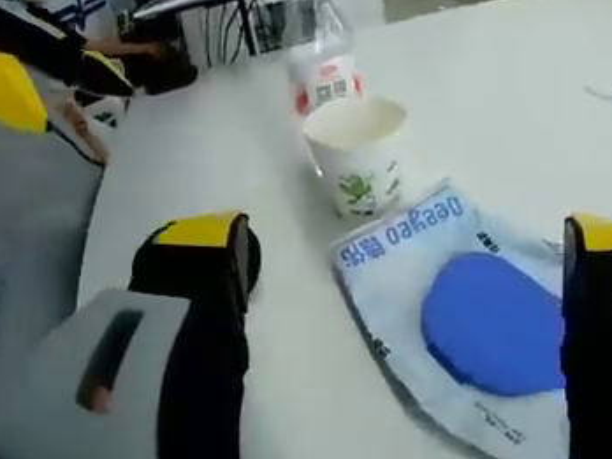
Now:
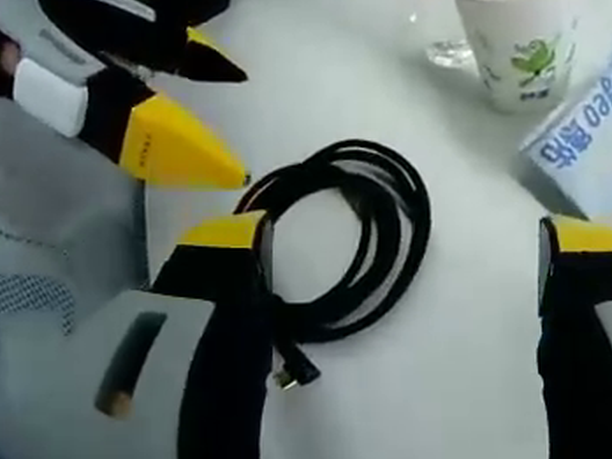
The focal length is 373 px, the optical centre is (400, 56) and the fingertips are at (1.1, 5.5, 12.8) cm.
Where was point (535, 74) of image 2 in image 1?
[357, 198]
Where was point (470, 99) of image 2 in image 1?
[325, 203]
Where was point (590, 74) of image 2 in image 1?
[406, 205]
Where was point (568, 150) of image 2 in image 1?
[361, 255]
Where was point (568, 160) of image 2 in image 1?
[357, 262]
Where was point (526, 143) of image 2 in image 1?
[334, 244]
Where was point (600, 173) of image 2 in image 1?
[379, 277]
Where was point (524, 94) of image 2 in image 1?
[353, 210]
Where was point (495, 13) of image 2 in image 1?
[325, 151]
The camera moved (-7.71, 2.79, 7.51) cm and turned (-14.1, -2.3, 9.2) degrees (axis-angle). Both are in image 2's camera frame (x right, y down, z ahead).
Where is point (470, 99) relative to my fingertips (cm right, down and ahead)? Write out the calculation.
Match in image 1: (325, 203)
Lens distortion: small
Corrected for the turn = (325, 203) rotated by (14.1, 2.3, -9.2) degrees = (360, 112)
Shift in x = 360 - 470 = -110 px
Pixels from centre = 360 - 400 = -40 px
Depth = (focal length * move right - pixels from centre * move ahead) / shift = (373 * (-7.71) - (-40) * 7.51) / (-110) = (-2875.83 - (-300.4)) / (-110) = -2575.43 / (-110) = 23.4 cm
Right of the camera = (x - centre x) * depth / focal length = (470 - 400) * 23.4 / 373 = 4.4 cm
Down from the camera = (y - centre y) * depth / focal length = (99 - 56) * 23.4 / 373 = 2.7 cm
From the fingertips = (right, down, depth) - fingertips = (4.4, 2.7, 23.4) - (1.1, 5.5, 12.8) = (3.3, -2.8, 10.6) cm
If I closed now, would that point be between the fingertips? no
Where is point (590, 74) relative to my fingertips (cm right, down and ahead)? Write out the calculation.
Match in image 1: (406, 205)
Lens distortion: too large to triangulate
Depth by eye: about 18.1 cm
Right of the camera: about 10.1 cm
Down from the camera: about 1.0 cm
From the fingertips = (right, down, depth) - fingertips = (10.1, 1.0, 18.1) - (1.1, 5.5, 12.8) = (9.0, -4.5, 5.3) cm
If I closed now, would that point be between the fingertips? no
